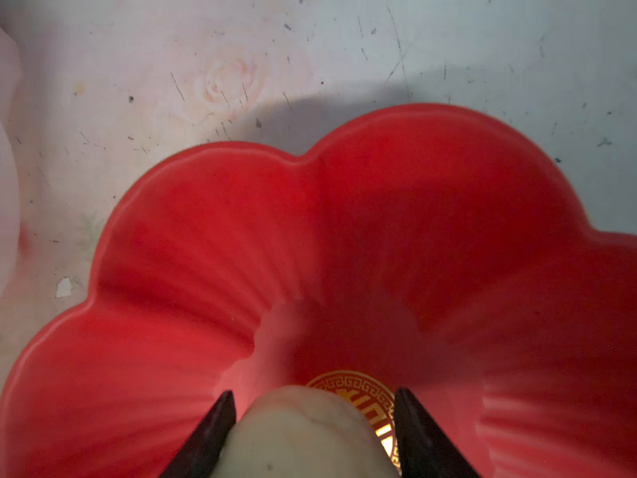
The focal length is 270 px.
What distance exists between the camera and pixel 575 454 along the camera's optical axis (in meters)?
0.105

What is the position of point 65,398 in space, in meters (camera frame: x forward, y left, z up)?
(0.102, 0.101, -0.060)

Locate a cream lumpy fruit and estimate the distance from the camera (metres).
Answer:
[296,438], 0.066 metres

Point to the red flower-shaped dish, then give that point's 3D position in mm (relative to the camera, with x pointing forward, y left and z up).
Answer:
(193, 256), at (111, 52, -7)

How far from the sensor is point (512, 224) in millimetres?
92

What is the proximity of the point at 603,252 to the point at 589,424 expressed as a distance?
6.9 cm

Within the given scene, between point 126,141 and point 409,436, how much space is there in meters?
0.184

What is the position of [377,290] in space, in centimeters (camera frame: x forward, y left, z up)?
(13.1, -2.9, -2.4)

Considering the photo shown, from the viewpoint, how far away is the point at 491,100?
134 millimetres

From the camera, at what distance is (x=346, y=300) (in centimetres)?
13.2

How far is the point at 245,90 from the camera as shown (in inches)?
5.70

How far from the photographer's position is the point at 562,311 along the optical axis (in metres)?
0.098

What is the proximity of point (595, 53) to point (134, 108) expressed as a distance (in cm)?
23.3

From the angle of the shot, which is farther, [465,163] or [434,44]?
[434,44]

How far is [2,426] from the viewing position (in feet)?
0.302

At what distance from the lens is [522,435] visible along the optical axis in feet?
0.382

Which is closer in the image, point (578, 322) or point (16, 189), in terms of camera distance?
point (578, 322)

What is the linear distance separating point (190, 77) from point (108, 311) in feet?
0.391
